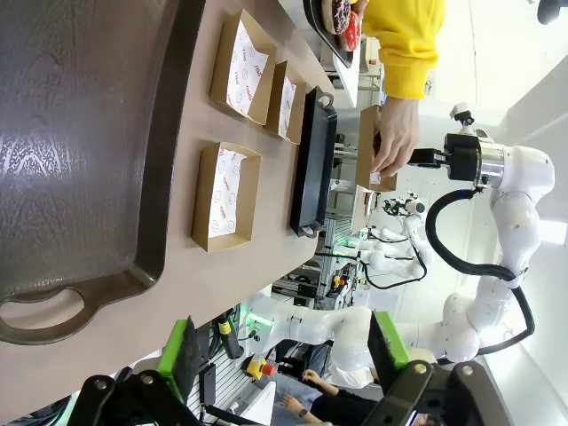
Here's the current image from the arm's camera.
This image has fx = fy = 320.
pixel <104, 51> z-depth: 0.226 m
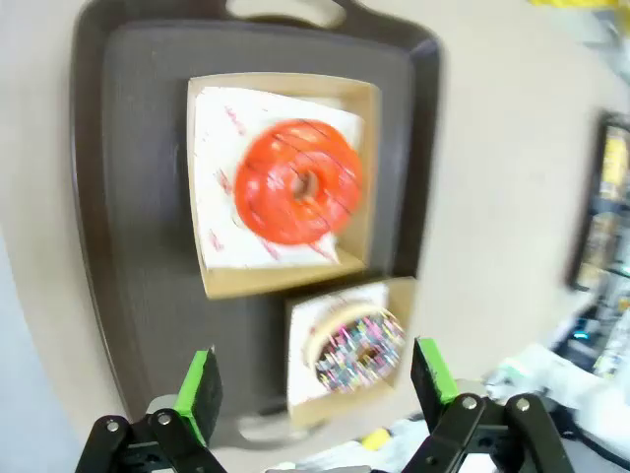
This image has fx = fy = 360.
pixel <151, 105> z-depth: 0.210 m
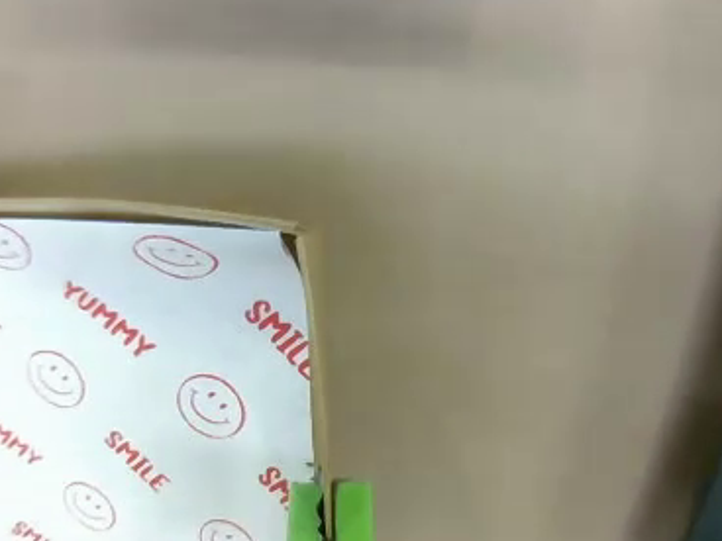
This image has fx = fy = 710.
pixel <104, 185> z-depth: 0.205 m
